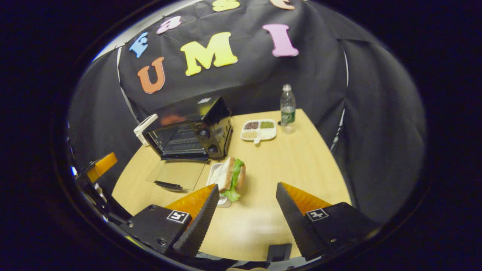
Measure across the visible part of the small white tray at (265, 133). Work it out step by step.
Real span ≈ 15.7 cm
Edges: (241, 131), (276, 131)
Span in the image = 276 - 241 = 35 px
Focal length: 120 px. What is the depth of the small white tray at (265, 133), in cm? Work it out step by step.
Depth = focal length × real span / span in the image = 120 × 15.7 / 35 = 53.8 cm
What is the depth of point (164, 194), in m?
0.35
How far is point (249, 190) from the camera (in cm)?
31.5
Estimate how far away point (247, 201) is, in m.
0.28
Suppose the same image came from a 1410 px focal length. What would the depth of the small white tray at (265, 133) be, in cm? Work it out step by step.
Depth = focal length × real span / span in the image = 1410 × 15.7 / 35 = 632.5 cm
